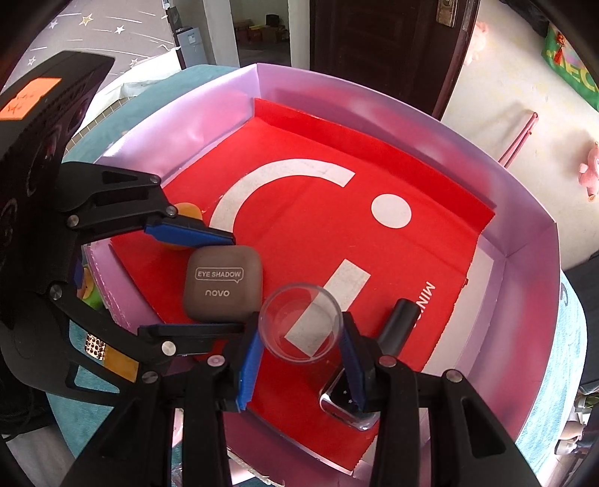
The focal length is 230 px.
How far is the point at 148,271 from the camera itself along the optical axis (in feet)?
0.480

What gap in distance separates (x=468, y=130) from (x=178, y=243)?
1191mm

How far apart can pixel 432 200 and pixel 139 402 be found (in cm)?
21.8

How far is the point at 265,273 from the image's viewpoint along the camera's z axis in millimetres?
148

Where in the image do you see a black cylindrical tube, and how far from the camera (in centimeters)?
(398, 322), 11.4 centimeters

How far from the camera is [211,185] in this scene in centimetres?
18.1

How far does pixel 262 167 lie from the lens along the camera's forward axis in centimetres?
18.6

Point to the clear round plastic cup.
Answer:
[301, 323]

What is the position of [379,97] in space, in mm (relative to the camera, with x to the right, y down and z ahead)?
(60, -123, 134)

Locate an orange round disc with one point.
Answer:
(189, 212)

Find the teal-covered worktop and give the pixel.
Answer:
[561,375]

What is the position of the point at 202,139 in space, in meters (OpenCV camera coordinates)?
(-0.098, -0.122, 0.192)

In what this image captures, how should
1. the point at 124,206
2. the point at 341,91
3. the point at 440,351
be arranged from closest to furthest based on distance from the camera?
the point at 124,206 < the point at 440,351 < the point at 341,91

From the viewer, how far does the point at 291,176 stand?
0.181 meters

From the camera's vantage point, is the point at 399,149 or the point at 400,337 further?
the point at 399,149

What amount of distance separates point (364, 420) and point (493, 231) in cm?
17.7

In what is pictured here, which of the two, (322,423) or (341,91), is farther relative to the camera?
(341,91)

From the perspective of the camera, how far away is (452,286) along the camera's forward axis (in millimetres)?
135

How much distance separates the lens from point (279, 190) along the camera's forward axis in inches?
6.93

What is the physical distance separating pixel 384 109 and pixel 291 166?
0.303ft

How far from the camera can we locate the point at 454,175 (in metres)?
0.139
